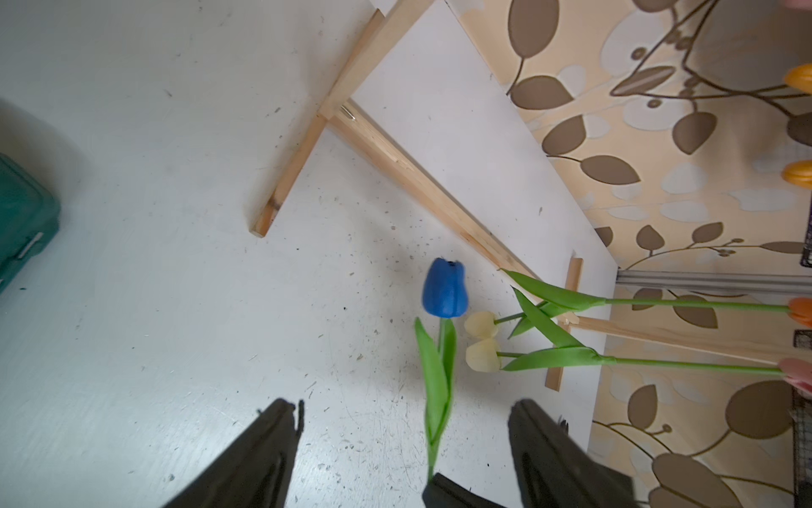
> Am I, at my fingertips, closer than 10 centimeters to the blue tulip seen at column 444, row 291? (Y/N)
N
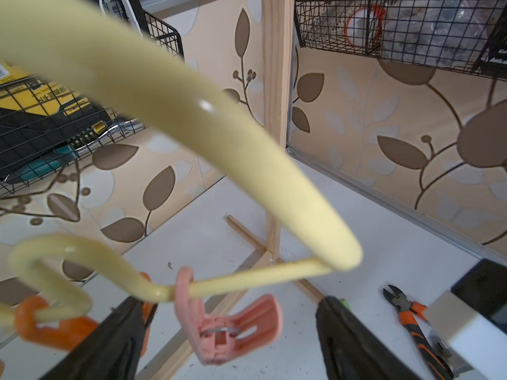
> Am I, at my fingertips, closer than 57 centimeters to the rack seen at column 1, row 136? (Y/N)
Y
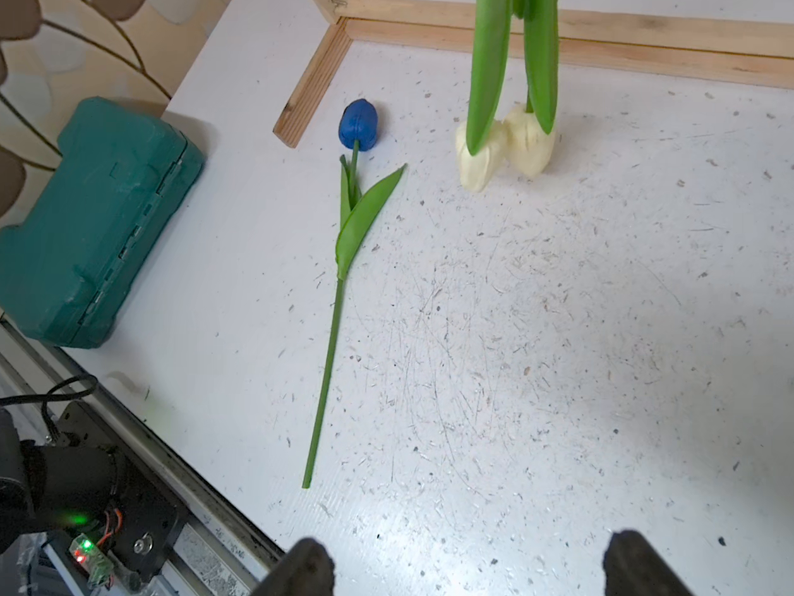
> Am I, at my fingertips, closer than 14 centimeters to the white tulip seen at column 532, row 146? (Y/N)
N
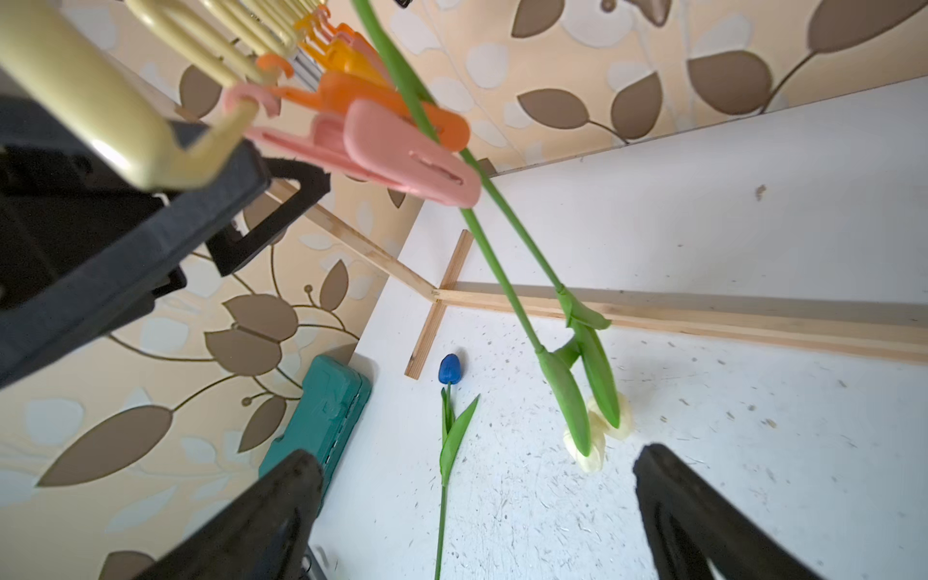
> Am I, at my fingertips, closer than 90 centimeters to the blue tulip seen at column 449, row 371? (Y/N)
Y
